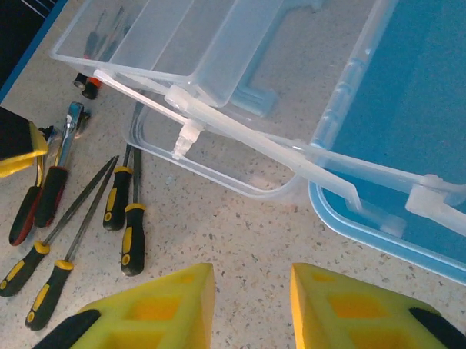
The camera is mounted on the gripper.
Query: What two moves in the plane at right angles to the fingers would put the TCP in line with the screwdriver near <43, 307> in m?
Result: 0.18 metres left / 0.16 metres down
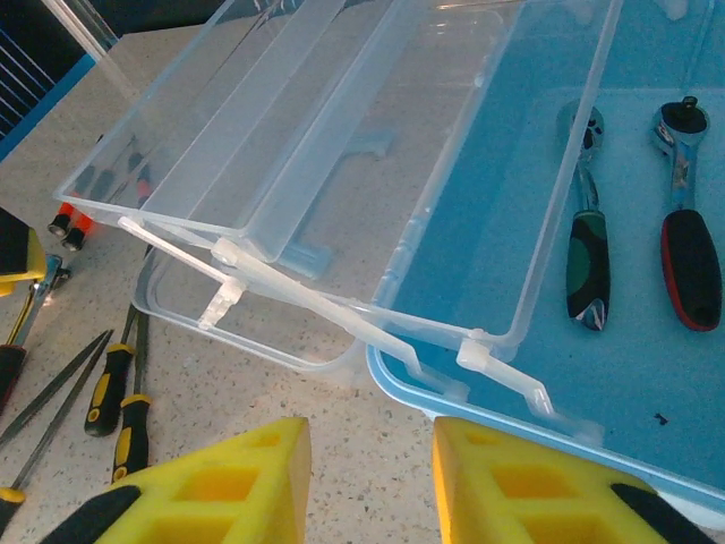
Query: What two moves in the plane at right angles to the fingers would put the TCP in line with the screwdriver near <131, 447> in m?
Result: 0.14 metres left / 0.13 metres down
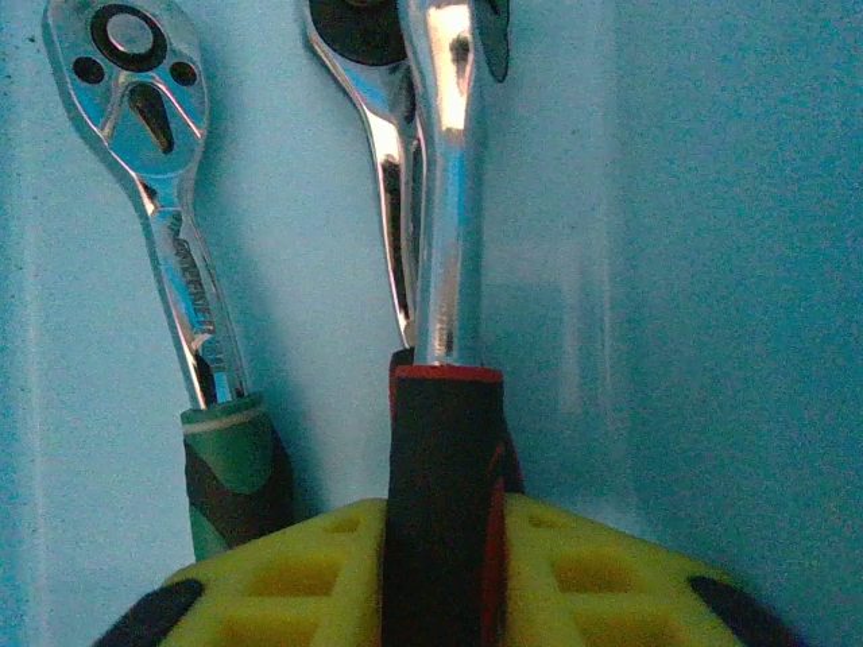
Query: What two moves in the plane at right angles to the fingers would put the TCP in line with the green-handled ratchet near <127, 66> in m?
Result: 0.07 metres left / 0.07 metres up
